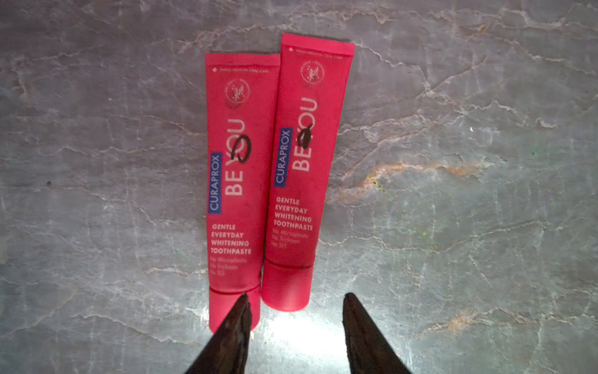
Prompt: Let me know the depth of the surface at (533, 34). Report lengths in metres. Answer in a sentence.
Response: The surface at (533, 34) lies at roughly 0.142 m from the camera.

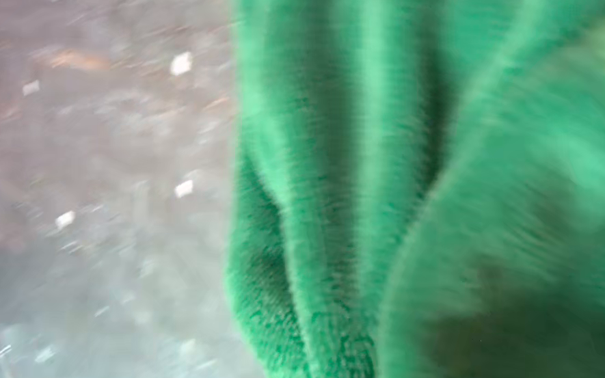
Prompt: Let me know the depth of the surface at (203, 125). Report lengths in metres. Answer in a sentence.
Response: The surface at (203, 125) lies at roughly 0.168 m from the camera.

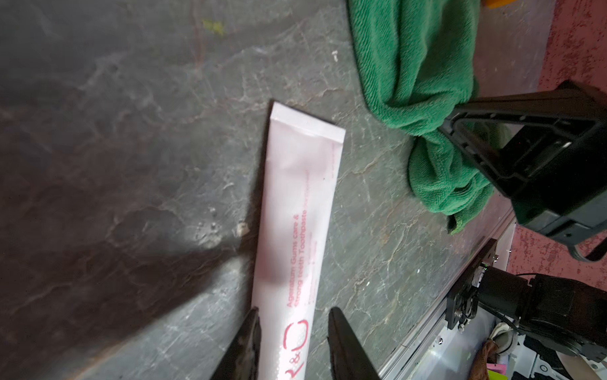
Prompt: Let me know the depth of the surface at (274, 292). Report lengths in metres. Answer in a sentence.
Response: The surface at (274, 292) lies at roughly 0.119 m from the camera.

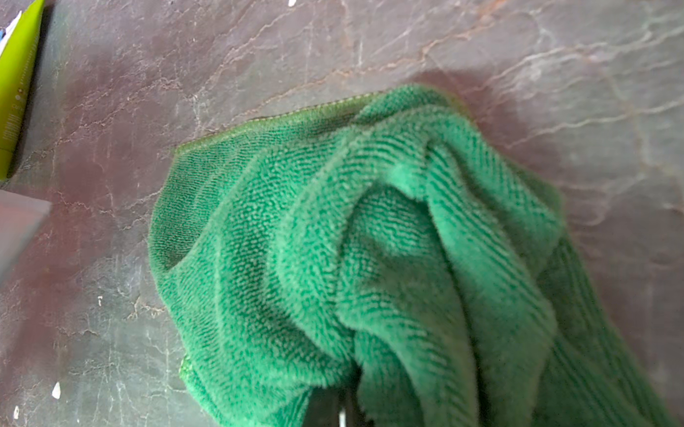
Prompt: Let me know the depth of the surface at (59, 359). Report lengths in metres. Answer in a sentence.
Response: The surface at (59, 359) lies at roughly 0.200 m from the camera.

